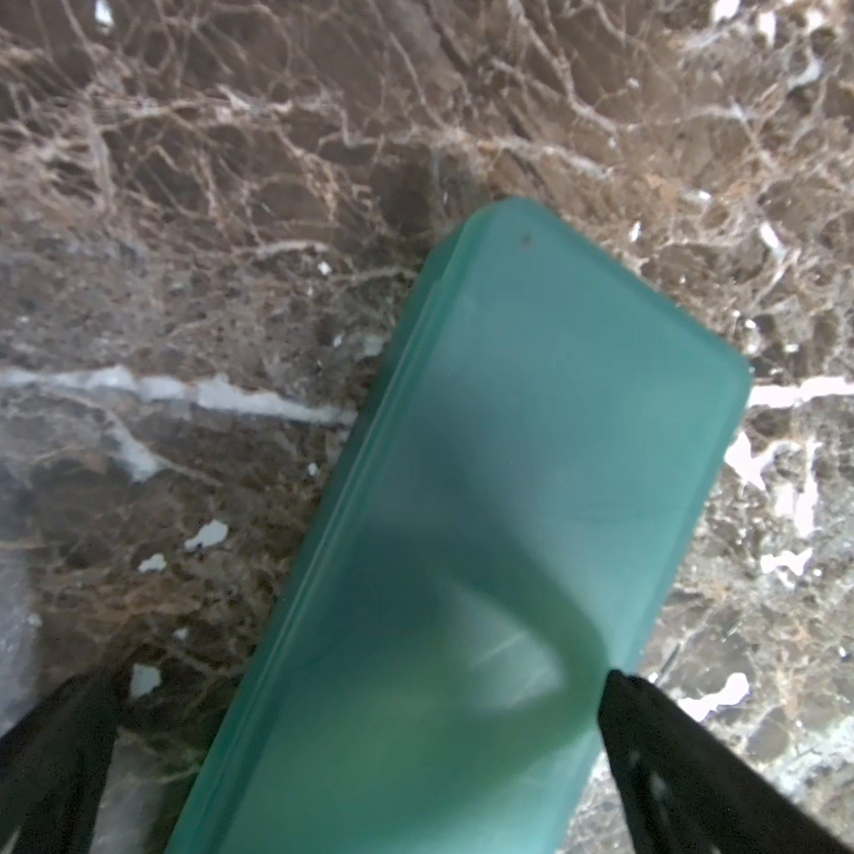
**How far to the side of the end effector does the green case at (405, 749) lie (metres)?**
Around 0.006 m right.

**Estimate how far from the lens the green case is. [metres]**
0.087 m from the camera.

